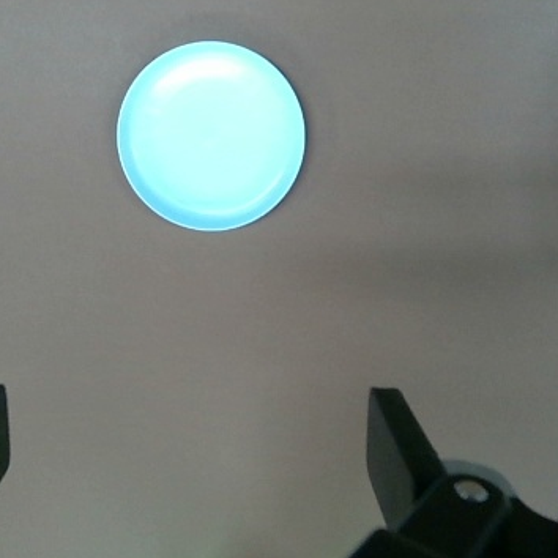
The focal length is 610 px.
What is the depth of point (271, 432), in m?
0.659
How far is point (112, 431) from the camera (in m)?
0.677
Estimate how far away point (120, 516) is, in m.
0.692
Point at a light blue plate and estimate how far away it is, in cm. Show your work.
Position in the image: (212, 122)
Edge pixels: (144, 69), (277, 202)
Apparent span = √((277 - 144)² + (202 - 69)²) = 188 px
Real span ≈ 18.5 cm
Distance from the camera = focal length × real span / apparent span = 610 × 18.5 / 188 = 60.0 cm
